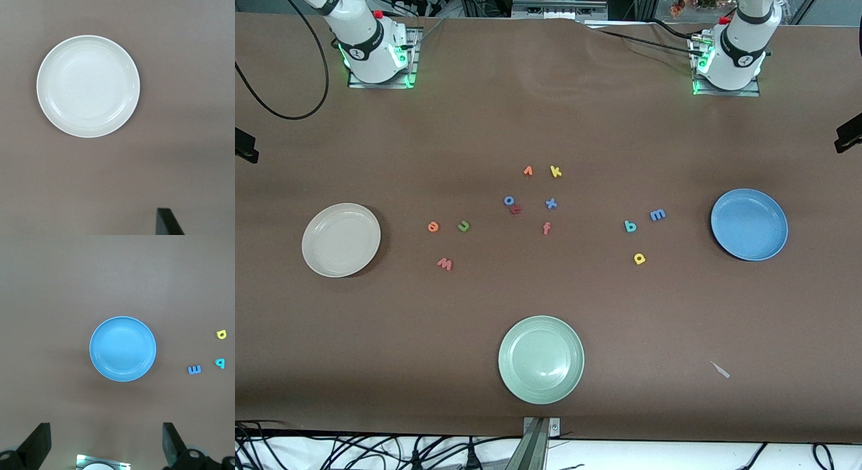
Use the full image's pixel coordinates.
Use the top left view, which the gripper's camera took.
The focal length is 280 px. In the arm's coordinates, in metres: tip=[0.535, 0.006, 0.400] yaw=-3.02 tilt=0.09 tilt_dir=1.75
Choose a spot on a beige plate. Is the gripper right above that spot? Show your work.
Beige plate: pixel (88, 86)
Spot straight below the gripper: (87, 102)
Offset right in the picture ~ 0.002 m
Offset up in the picture ~ 0.033 m
Picture right, in the arm's axes = (cos(yaw), sin(yaw)) = (cos(-3.02), sin(-3.02)) = (-0.993, -0.121)
Picture up, in the arm's axes = (-sin(yaw), cos(yaw)) = (0.121, -0.993)
Move = offset right * picture right + offset up * picture up = 0.002 * (-0.993, -0.121) + 0.033 * (0.121, -0.993) = (0.002, -0.033) m
Goal = tip + move = (0.535, 0.006) + (0.002, -0.033) = (0.537, -0.027) m
Distance to move = sqrt(0.002**2 + (-0.033)**2) = 0.033 m
Lined up (within 0.02 m)? 0.033 >= 0.02, so no
